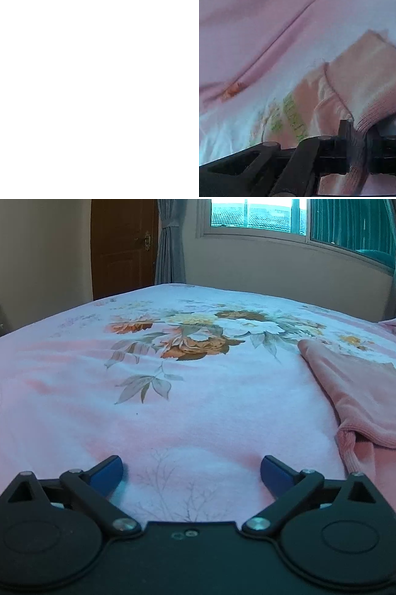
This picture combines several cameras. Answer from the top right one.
The straight-line distance between the point at (345,138) and the small pink cloth at (380,79) is 53 mm.
The estimated distance from the point at (311,37) to the point at (221,52) is 216 mm.
The direct distance between the point at (247,79) and the point at (264,14) works out to 116 mm.
Along the camera's viewing axis, the small pink cloth at (380,79) is 141 mm out.
The point at (264,151) and the point at (201,30) are 455 mm apart.
